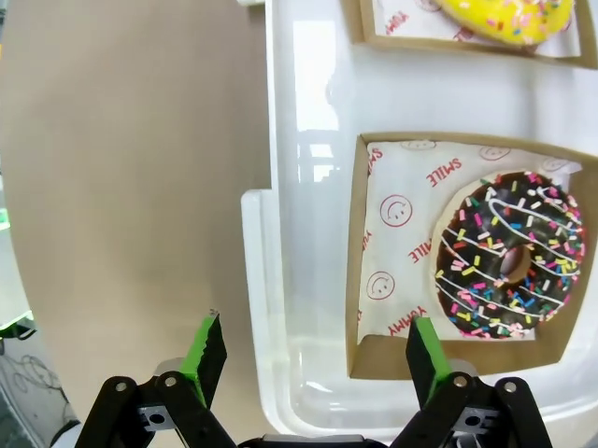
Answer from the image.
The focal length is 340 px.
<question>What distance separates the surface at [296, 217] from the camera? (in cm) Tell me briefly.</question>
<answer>Measured from the camera, the surface at [296, 217] is 18.8 cm away.</answer>
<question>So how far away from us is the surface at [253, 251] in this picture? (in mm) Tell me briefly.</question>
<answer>The distance from the camera to the surface at [253, 251] is 173 mm.</answer>
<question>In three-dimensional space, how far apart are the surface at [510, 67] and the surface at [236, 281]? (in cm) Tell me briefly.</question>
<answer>The estimated distance from the surface at [236, 281] to the surface at [510, 67] is 20.9 cm.</answer>
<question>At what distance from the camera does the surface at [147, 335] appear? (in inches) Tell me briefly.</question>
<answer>The surface at [147, 335] lies at roughly 9.1 in from the camera.</answer>
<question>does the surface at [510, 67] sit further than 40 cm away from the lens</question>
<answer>no</answer>
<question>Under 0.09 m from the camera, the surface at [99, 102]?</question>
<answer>no</answer>
